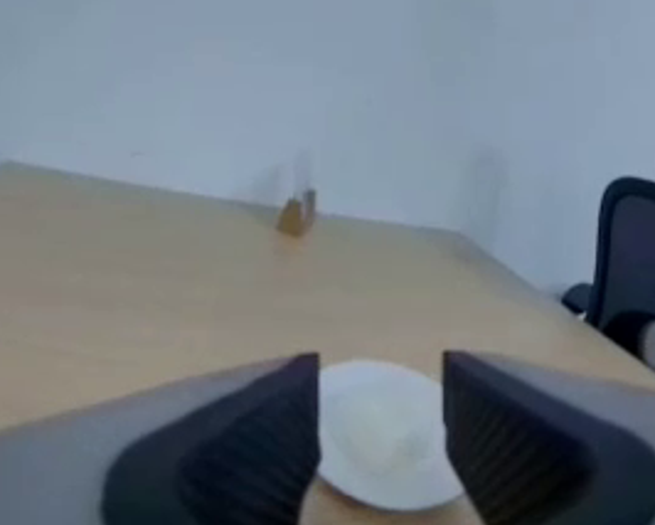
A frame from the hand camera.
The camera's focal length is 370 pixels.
range to the spot at pixel [385, 373] (mm): 363
closer one (the spot at pixel [262, 141], the spot at pixel [508, 114]): spot at pixel [262, 141]
nearer item, the spot at pixel [70, 168] vs the spot at pixel [45, 277]: spot at pixel [45, 277]
true distance the spot at pixel [176, 363] to the spot at pixel [508, 114] (mm): 879
